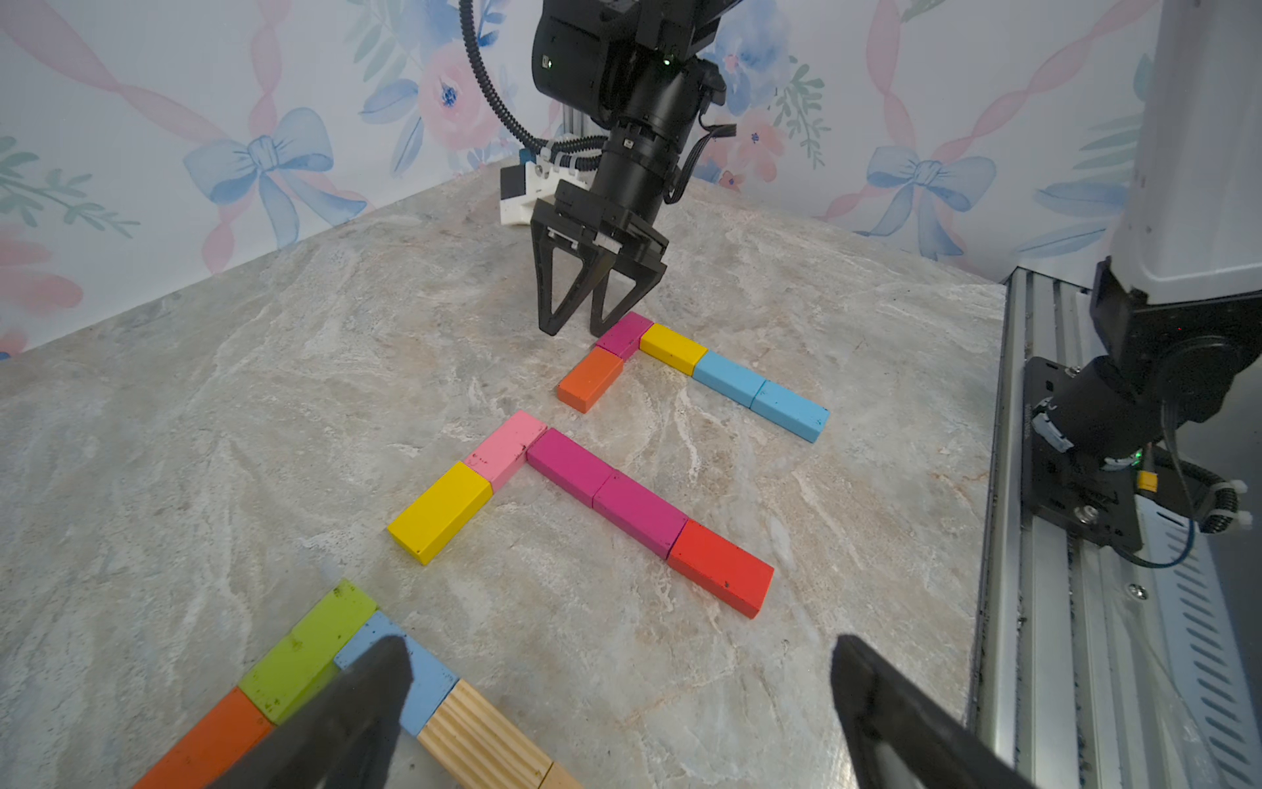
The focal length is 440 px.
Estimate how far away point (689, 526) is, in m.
0.290
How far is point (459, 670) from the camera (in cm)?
24.2
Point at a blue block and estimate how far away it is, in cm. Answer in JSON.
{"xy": [804, 417], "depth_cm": 36.3}
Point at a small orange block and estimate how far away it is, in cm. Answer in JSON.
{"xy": [598, 371], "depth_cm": 38.0}
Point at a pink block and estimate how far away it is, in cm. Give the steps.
Pixel: (497, 458)
Opposite edges: (480, 475), (537, 419)
Apparent size = √((537 − 480)² + (475 − 419)²) = 80 px
Real size ≈ 5.6 cm
Distance = focal length × real size ÷ apparent size = 440 × 5.6 ÷ 80 = 30.8 cm
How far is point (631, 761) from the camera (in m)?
0.222
